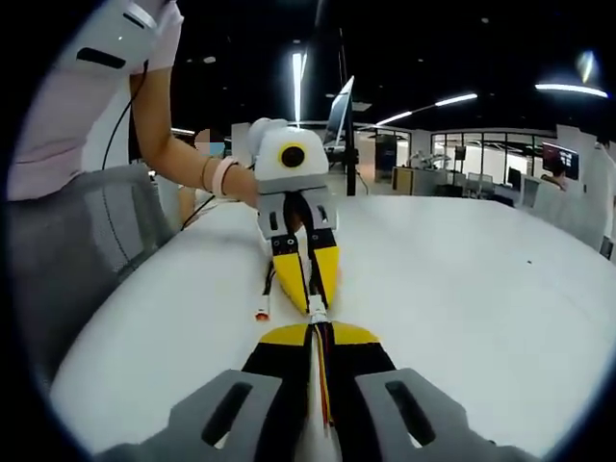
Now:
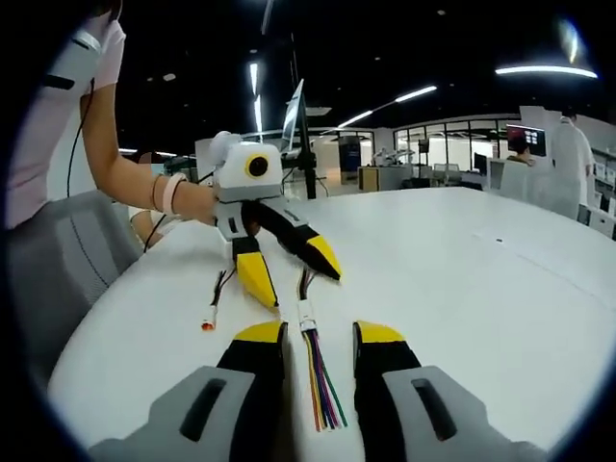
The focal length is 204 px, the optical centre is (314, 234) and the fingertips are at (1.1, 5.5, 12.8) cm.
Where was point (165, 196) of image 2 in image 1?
[214, 178]
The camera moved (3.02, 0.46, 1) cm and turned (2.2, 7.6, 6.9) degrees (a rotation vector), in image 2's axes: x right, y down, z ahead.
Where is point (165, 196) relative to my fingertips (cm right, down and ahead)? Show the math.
In image 1: (214, 178)
Lens distortion: too large to triangulate
Depth ≈ 21.8 cm
Right of the camera ≈ -20.3 cm
Down from the camera ≈ -5.1 cm
Offset = (right, down, depth) - fingertips = (-20.3, -5.1, 21.8) - (1.1, 5.5, 12.8) = (-21.4, -10.6, 9.0) cm
Between the fingers? no
